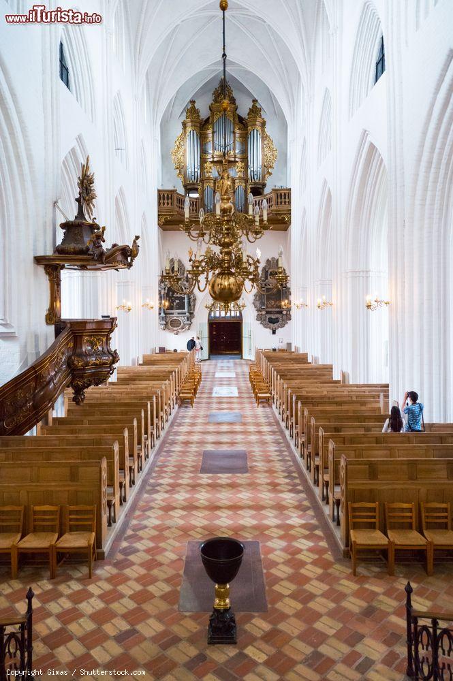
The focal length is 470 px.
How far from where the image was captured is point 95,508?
17.8 feet

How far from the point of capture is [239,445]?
416 inches

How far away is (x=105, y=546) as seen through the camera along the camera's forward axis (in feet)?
18.7

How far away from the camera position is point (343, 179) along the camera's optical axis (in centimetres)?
1526

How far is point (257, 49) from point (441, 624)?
90.3 ft

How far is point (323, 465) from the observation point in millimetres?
7320

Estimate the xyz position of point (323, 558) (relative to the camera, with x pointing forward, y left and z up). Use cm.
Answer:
(551, -113, -256)

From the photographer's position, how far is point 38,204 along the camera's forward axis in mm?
9453

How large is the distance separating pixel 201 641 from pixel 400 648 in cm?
169

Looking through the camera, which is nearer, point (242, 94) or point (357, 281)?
point (357, 281)

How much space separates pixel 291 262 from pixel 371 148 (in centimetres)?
1475

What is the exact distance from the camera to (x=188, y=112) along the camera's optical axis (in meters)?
28.8

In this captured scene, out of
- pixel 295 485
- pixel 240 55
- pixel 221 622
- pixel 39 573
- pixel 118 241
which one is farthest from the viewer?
pixel 240 55

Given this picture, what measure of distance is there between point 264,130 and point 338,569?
27.8m

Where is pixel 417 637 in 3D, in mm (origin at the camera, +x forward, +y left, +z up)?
(3283, -1331, -2071)

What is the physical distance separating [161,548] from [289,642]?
7.23 feet

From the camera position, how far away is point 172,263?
1077 cm

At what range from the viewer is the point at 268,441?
1093cm

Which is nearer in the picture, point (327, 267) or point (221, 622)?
point (221, 622)

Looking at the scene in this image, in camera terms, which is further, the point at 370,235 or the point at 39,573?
the point at 370,235

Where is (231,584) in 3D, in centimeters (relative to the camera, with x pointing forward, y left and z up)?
(499, -6, -259)

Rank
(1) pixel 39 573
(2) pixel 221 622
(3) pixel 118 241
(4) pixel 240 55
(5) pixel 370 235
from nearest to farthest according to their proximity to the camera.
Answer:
(2) pixel 221 622 → (1) pixel 39 573 → (5) pixel 370 235 → (3) pixel 118 241 → (4) pixel 240 55

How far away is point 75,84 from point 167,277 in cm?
691
